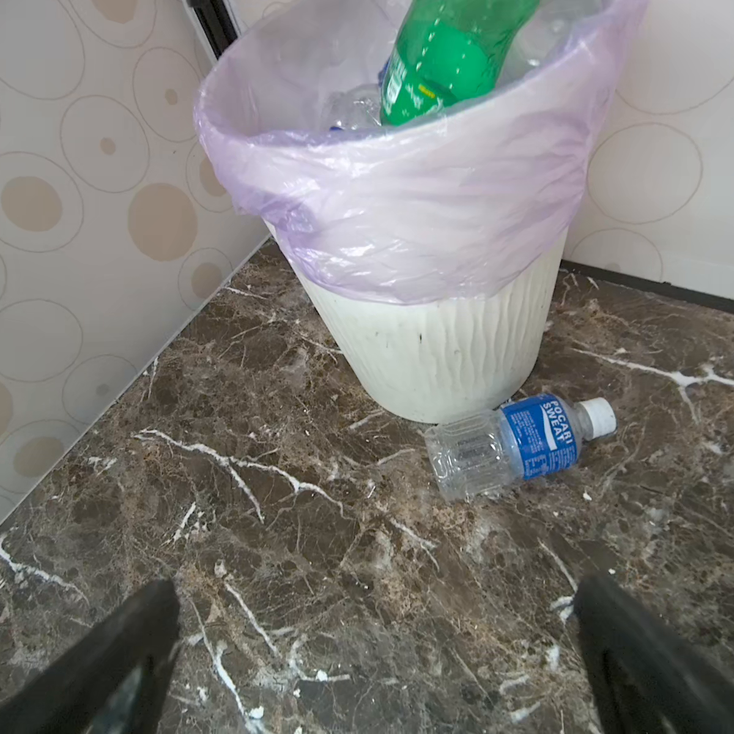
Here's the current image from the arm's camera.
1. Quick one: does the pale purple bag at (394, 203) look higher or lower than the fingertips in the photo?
higher
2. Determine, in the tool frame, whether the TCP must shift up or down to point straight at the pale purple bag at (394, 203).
up
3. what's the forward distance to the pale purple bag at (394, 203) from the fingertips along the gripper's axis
5.8 inches
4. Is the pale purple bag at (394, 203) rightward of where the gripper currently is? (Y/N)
Y
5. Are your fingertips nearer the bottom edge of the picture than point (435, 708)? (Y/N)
N
